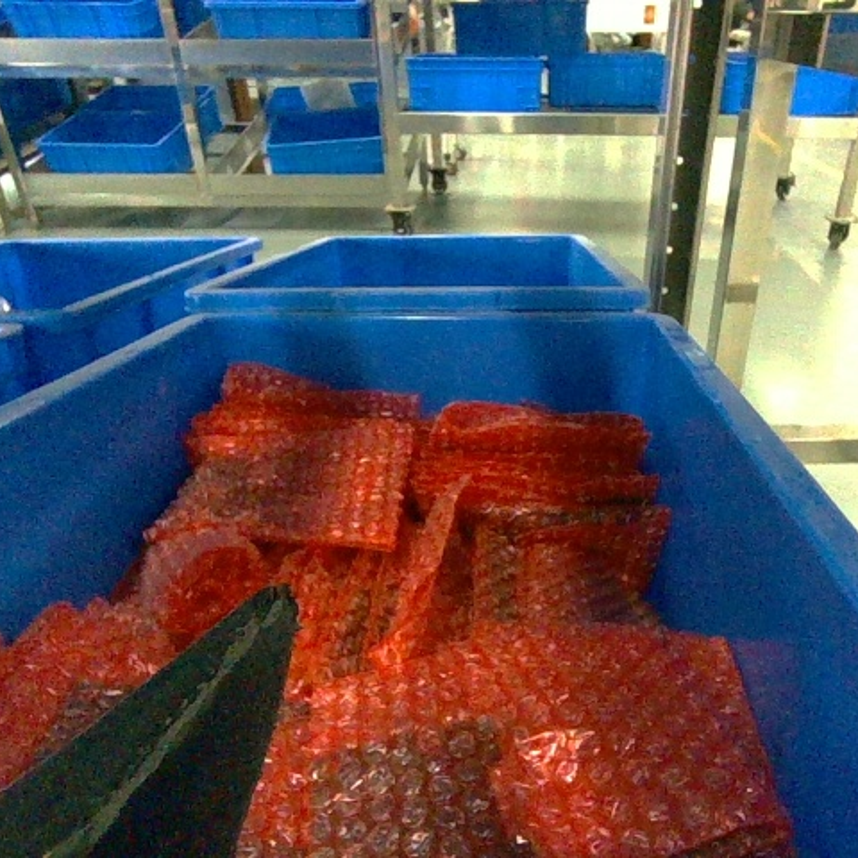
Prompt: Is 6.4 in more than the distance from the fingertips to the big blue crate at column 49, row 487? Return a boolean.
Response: false

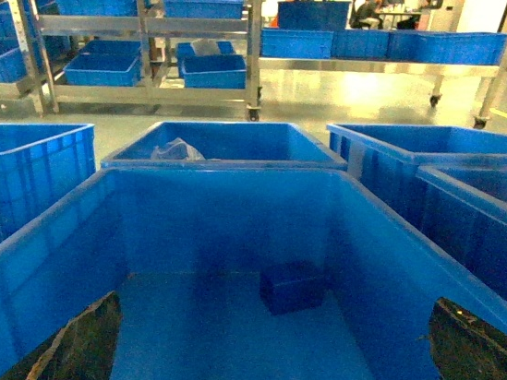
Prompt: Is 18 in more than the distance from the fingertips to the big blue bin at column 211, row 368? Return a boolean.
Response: true

